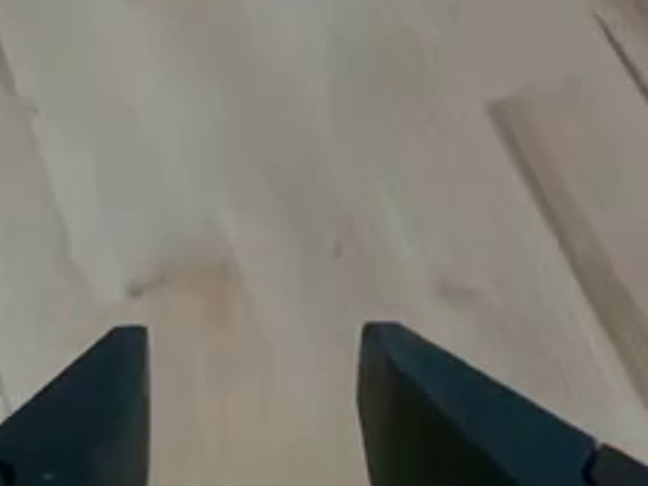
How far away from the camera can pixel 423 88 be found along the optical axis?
295mm

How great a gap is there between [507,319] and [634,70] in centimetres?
8.6

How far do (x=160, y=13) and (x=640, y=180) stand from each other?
0.509 ft

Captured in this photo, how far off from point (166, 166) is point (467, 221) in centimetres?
9.2

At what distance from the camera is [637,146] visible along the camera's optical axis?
0.956 feet

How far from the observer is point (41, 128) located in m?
0.291

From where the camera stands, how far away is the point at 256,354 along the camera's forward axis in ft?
0.899

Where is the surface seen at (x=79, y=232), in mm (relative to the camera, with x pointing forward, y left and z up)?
(282, 75, 3)

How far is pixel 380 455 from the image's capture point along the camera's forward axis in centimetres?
10.0

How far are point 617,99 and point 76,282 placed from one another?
171 millimetres

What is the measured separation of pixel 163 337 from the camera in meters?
0.275

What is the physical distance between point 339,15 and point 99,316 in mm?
121

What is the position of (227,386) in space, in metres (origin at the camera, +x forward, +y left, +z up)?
(0.272, 0.029, -0.041)

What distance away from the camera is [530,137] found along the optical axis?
0.292 metres

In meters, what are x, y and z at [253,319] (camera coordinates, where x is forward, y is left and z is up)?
(0.277, 0.022, -0.022)

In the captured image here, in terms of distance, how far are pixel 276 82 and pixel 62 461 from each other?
0.773 feet

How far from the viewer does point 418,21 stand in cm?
30.1

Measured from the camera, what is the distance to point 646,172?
0.949 feet
